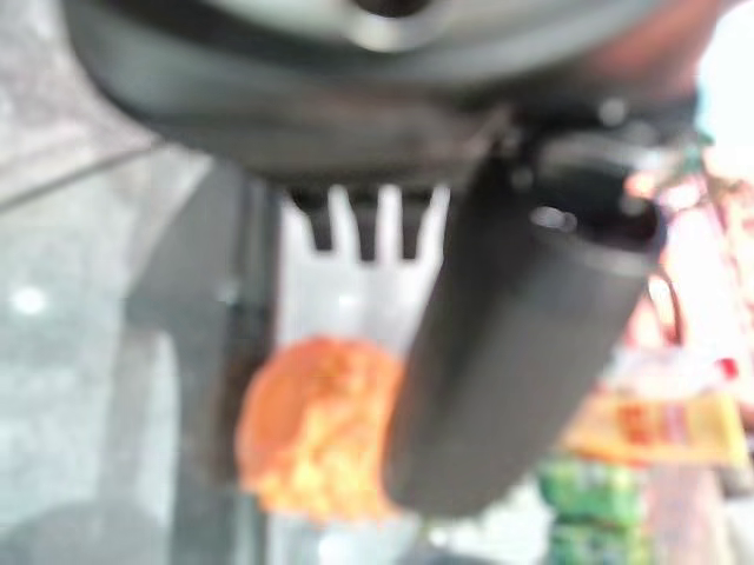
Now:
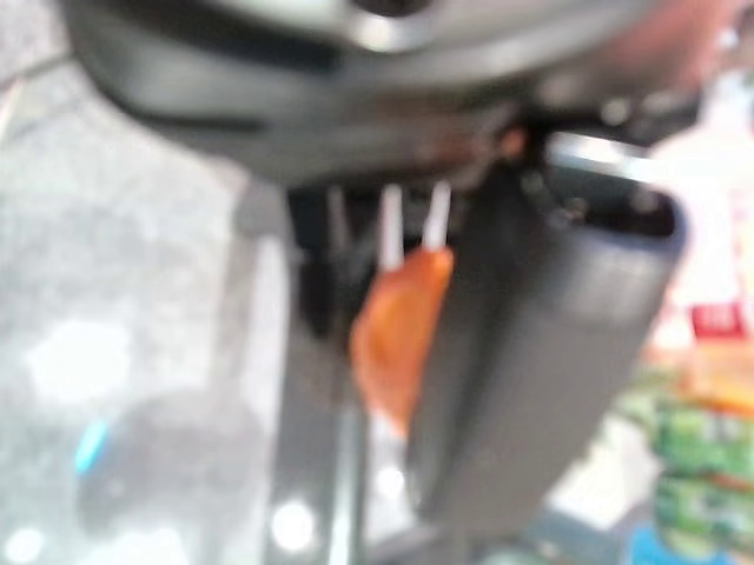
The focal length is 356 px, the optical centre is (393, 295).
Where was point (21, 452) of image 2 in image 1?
out of view
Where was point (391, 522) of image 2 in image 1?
out of view
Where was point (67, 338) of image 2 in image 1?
out of view
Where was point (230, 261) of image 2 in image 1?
[122, 369]
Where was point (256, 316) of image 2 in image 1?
[149, 418]
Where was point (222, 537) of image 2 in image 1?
out of view
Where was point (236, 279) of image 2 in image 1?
[128, 385]
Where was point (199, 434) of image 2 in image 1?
[91, 546]
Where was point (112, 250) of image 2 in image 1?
out of view
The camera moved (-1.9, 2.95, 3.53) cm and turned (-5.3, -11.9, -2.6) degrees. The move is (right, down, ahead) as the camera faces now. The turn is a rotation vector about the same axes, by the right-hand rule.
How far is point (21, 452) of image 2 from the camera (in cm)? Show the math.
Match in image 1: out of view, so can't triangulate
Depth ≈ 12.1 cm
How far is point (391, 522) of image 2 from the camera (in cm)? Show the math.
Match in image 1: out of view, so can't triangulate
Depth ≈ 20.3 cm
